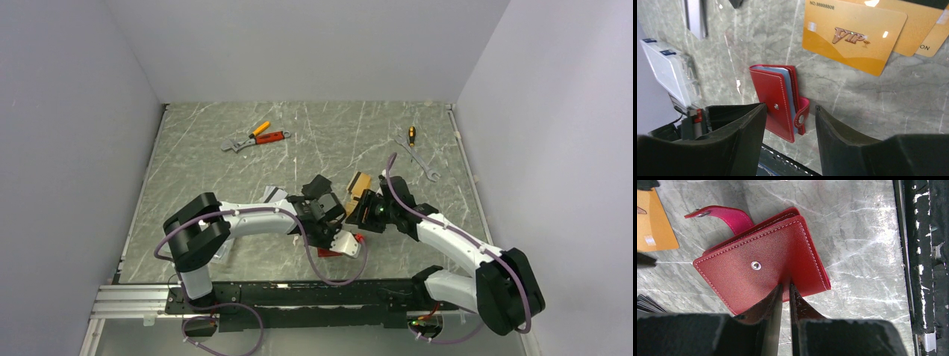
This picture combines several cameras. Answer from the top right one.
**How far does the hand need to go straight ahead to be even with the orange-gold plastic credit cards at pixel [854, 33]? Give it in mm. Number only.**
42

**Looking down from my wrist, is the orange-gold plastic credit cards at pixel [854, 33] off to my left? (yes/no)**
No.

